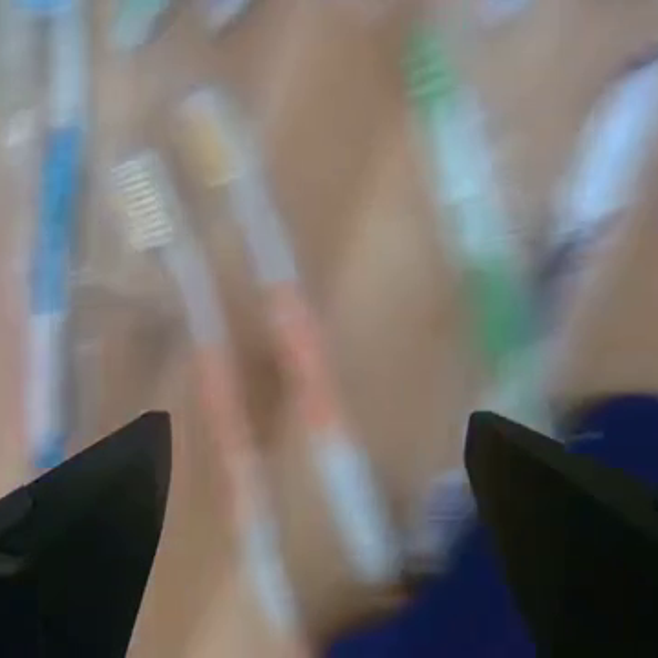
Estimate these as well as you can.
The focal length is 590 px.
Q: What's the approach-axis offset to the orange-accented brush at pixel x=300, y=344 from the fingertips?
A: Roughly 9.2 cm ahead of the tips.
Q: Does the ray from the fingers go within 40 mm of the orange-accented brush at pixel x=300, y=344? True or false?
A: true
